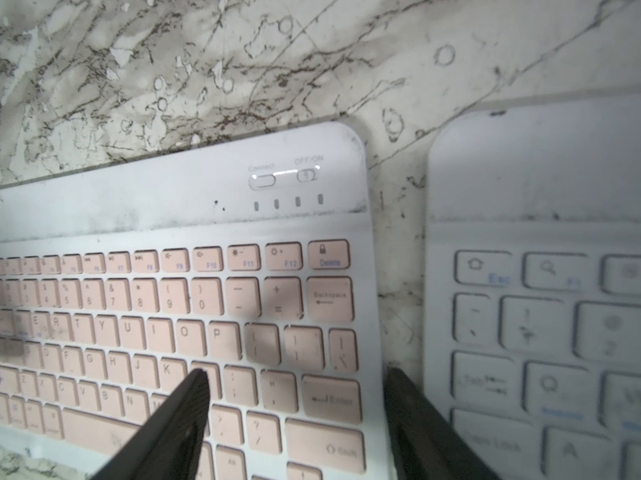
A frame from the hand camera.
How far should you strafe to line up with the white-keyed keypad @ x=579, y=332?
Roughly 7.6 centimeters right for the white-keyed keypad @ x=579, y=332.

Per the end effector's camera, does it need to go up or down to point at the white-keyed keypad @ x=579, y=332?
The gripper should go up.

Report the depth value at the white-keyed keypad @ x=579, y=332.
The camera is 7.5 centimeters from the white-keyed keypad @ x=579, y=332.

